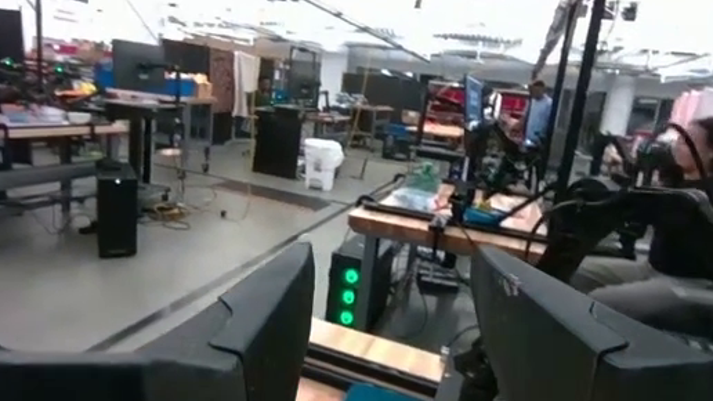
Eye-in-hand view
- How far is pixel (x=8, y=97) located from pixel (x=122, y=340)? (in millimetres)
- Around 2137 mm.
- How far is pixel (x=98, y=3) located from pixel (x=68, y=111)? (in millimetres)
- Around 1887 mm.
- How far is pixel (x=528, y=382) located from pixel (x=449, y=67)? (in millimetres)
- Around 5806 mm.
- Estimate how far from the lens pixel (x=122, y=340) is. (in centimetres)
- Somewhere near 226.6 cm.
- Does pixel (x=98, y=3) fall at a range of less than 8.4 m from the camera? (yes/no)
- Yes.
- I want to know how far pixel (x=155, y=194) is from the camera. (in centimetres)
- About 436.3 cm from the camera.
